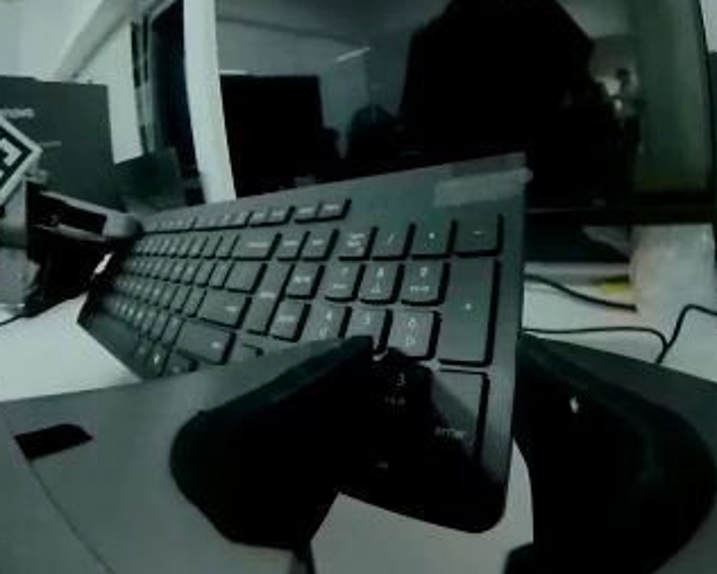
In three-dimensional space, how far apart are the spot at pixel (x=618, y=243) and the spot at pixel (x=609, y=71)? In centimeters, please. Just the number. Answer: 19.0
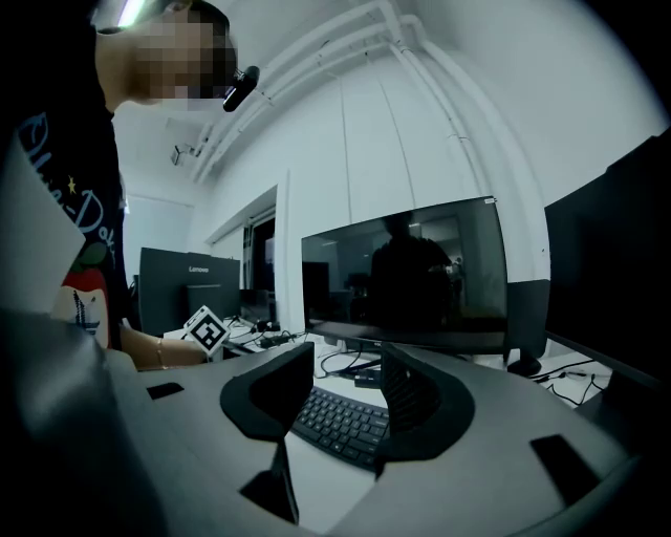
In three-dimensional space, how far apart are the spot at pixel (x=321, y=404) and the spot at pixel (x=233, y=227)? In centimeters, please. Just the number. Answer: 209.5
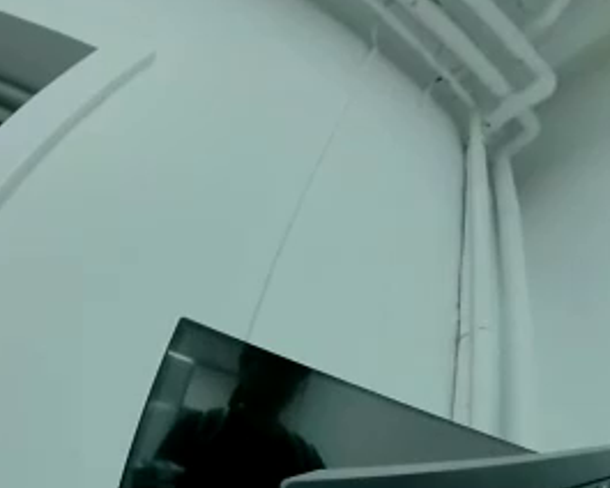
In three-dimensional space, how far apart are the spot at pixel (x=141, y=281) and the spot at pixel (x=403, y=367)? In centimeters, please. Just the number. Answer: 54.5
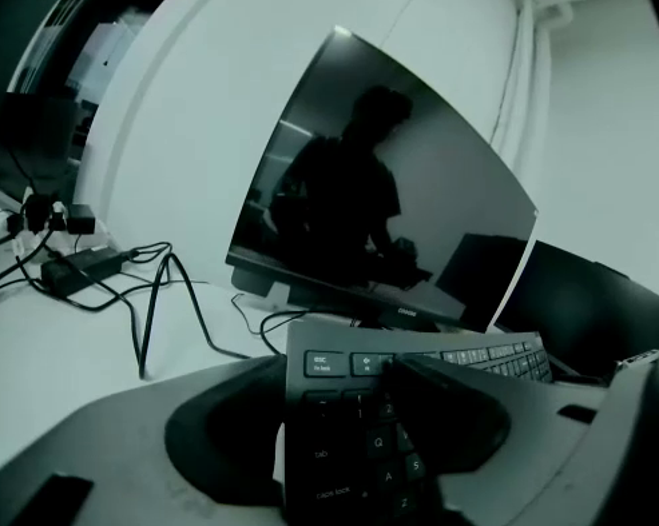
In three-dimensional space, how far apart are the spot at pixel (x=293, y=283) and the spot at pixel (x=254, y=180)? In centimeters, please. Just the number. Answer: 14.6
